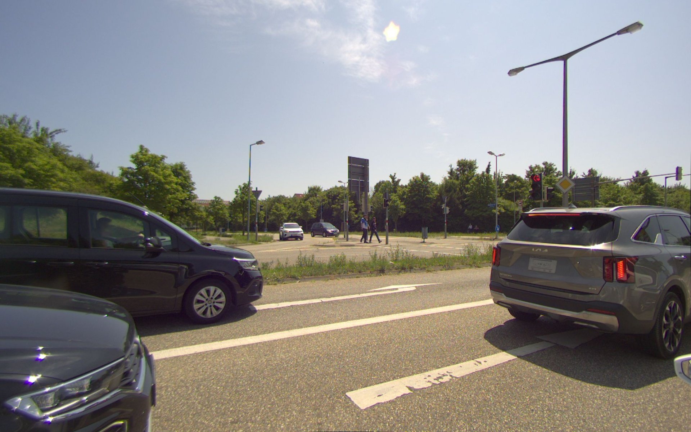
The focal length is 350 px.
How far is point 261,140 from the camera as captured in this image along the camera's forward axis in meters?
26.7

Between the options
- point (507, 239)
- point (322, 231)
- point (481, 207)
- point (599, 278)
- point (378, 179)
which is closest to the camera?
point (599, 278)

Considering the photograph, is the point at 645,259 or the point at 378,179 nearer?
the point at 645,259

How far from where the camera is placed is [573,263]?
13.0 feet

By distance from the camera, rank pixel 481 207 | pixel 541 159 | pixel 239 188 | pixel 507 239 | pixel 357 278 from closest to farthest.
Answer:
pixel 507 239, pixel 357 278, pixel 239 188, pixel 481 207, pixel 541 159

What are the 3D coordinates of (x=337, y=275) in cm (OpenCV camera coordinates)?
(-27, 142, 918)

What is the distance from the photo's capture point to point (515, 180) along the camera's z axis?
6118 centimetres

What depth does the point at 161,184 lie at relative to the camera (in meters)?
27.7

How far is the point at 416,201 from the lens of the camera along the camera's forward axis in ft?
198

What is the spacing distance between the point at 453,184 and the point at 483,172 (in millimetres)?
5473

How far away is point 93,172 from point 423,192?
4631cm

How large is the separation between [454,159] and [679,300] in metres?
67.9

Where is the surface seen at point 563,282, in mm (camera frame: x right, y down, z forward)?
(2459, 706, 4047)

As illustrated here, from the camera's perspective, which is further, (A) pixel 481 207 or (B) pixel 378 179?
(B) pixel 378 179

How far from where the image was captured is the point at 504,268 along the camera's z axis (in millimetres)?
4776

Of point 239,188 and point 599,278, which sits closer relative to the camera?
point 599,278

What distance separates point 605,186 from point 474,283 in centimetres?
6265

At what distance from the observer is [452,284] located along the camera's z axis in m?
8.26

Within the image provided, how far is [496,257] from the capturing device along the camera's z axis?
4.92m

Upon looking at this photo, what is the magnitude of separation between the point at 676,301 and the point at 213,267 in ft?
19.7

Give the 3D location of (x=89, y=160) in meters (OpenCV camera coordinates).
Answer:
(-28.35, -6.18, 38.87)

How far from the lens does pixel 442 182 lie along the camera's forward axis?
64.9m

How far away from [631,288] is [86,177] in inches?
1526
